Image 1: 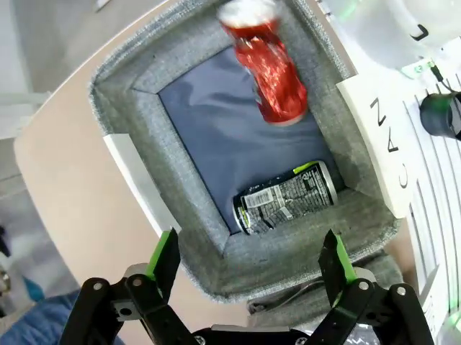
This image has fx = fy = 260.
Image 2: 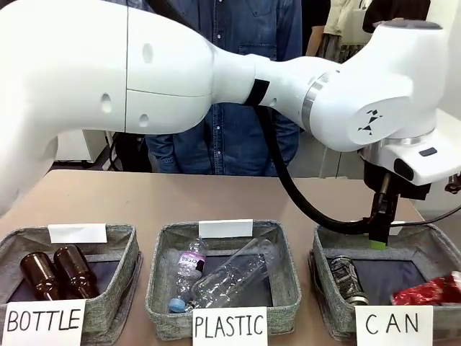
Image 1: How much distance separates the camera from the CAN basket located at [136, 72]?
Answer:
I'd say 11.2 in.
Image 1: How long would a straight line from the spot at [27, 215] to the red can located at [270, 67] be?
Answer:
81.1 in or so.
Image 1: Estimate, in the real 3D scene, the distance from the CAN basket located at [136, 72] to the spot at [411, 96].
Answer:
I'd say 17.9 in.
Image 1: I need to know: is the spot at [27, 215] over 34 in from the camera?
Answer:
Yes.
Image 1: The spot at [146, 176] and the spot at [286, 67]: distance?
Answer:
I'd say 7.2 in.
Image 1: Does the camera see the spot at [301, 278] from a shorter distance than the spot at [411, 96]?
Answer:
Yes.
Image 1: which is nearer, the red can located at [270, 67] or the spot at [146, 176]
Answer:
I'd say the red can located at [270, 67].
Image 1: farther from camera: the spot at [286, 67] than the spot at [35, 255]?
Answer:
No.
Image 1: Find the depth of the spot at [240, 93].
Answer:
11.9 in from the camera.
